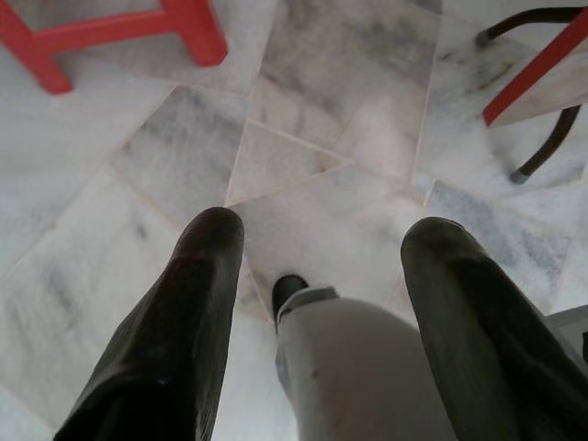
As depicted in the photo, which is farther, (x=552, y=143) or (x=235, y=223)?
(x=552, y=143)

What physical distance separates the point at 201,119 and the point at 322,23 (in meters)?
0.297

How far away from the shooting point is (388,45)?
708mm

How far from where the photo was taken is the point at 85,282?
2.093ft

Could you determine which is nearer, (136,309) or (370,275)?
(136,309)

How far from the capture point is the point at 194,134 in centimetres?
67.3

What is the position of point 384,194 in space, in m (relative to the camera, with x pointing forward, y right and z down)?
(0.669, 0.159, -0.047)

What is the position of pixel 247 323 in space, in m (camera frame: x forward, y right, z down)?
(0.634, -0.081, 0.174)

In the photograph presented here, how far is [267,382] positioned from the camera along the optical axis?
621 mm

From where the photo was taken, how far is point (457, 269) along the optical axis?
75mm

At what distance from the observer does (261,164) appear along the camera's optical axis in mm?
669

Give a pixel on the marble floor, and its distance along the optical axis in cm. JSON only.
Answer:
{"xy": [330, 120], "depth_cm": 68.4}

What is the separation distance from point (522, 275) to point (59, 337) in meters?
0.806

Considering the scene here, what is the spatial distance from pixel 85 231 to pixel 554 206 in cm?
83.8

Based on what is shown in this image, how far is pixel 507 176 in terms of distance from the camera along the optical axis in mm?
681

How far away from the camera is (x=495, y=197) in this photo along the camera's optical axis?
0.676 metres

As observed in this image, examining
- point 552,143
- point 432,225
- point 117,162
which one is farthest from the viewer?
point 117,162

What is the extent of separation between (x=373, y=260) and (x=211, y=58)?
46.2 centimetres
